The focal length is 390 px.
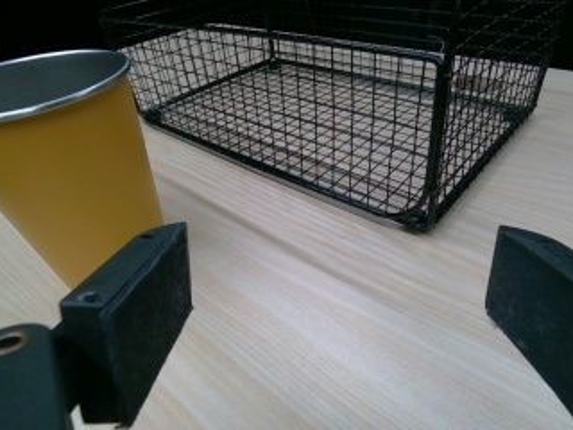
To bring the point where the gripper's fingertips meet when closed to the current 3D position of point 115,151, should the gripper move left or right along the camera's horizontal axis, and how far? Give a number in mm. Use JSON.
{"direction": "left", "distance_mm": 87}

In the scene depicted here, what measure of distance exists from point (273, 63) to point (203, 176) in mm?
260

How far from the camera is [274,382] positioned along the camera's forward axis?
16.9cm

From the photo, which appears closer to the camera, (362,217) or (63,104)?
(63,104)

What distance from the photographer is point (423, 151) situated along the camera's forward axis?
30.7 cm

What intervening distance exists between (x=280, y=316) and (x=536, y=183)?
20.1 cm

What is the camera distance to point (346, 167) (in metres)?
0.296

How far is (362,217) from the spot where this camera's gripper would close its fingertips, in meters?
0.144

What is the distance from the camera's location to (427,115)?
355mm

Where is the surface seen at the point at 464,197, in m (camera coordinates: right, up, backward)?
(0.120, 0.011, -0.257)

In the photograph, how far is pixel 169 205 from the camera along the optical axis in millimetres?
283

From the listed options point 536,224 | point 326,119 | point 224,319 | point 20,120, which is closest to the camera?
point 20,120

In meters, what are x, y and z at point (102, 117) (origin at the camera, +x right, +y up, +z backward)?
(-0.074, 0.040, -0.160)

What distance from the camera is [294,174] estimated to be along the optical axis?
0.975ft

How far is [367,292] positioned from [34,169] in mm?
159

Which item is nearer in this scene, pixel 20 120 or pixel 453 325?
pixel 20 120

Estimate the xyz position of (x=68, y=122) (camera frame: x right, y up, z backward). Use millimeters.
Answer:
(-82, 35, -150)

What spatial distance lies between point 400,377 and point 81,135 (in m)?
0.165

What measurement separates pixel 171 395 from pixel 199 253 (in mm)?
89

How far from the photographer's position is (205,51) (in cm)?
59.0

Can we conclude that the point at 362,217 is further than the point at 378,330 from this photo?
Yes

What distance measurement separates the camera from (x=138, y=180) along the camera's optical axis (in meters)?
0.190

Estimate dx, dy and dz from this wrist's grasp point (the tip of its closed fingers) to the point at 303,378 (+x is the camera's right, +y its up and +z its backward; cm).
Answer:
(-0.5, -6.5, -5.7)

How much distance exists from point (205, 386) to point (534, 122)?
334 mm

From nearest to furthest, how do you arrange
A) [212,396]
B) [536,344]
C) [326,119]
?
[536,344]
[212,396]
[326,119]

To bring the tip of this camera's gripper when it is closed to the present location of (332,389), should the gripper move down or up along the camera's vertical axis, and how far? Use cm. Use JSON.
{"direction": "down", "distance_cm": 6.8}

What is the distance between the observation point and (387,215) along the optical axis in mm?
236
